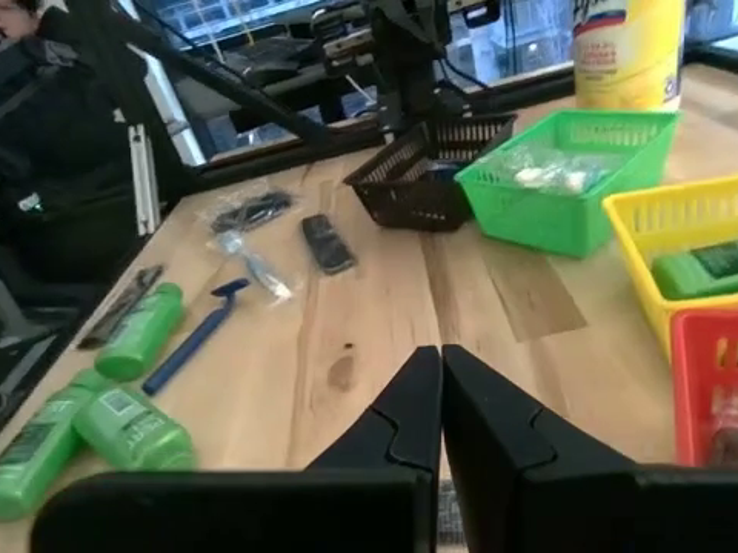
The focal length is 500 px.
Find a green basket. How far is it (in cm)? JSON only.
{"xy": [558, 223], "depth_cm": 33.7}
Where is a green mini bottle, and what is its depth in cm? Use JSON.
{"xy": [5, 498], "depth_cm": 26.4}
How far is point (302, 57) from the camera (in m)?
1.046
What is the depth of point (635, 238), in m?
0.303
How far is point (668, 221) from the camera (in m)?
0.297
